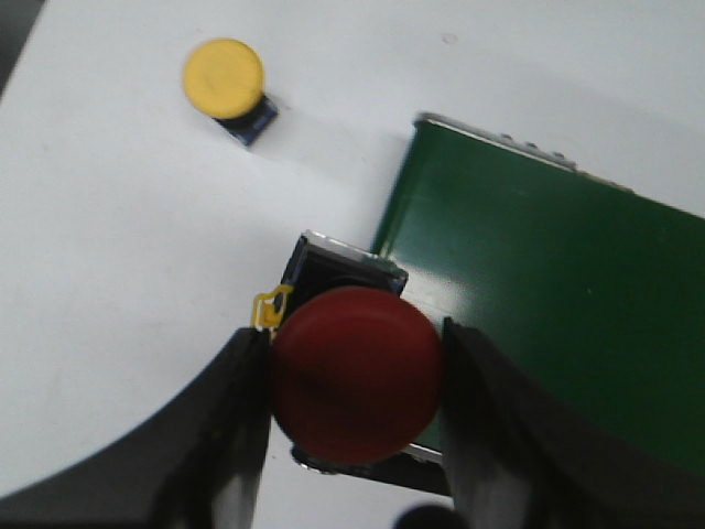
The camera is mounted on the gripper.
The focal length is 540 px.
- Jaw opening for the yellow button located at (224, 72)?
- Something like 3.7 centimeters.
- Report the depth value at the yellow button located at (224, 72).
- 25.2 centimeters or so.
